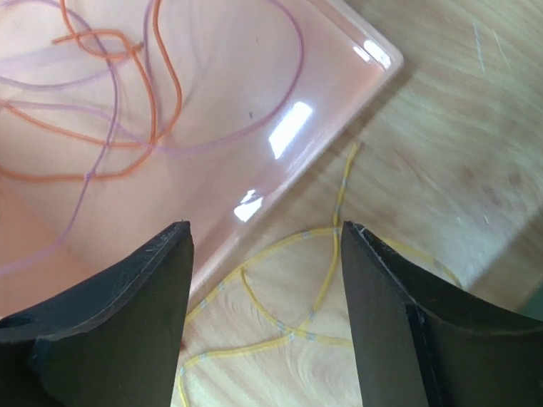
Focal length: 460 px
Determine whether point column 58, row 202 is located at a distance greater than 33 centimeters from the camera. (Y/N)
N
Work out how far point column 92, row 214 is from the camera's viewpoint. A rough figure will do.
22 centimeters
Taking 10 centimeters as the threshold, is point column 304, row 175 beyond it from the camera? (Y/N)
Y
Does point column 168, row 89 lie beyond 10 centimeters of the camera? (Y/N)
Y
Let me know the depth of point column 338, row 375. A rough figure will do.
21 centimeters
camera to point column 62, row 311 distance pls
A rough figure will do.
8 centimeters
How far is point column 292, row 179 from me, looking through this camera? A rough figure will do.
20 centimeters
